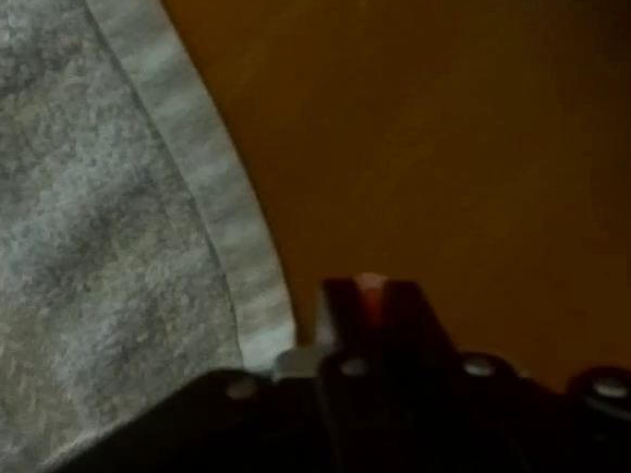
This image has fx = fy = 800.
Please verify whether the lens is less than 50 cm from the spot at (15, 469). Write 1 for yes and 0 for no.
1
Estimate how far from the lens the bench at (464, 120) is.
20.8 cm.
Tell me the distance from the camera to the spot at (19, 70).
Around 17.2 cm.
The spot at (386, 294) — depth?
The spot at (386, 294) sits about 16.8 cm away.
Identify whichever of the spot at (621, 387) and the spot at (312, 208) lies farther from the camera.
The spot at (312, 208).
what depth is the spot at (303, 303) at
The spot at (303, 303) sits about 21.0 cm away.
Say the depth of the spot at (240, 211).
I'd estimate 19.7 cm.
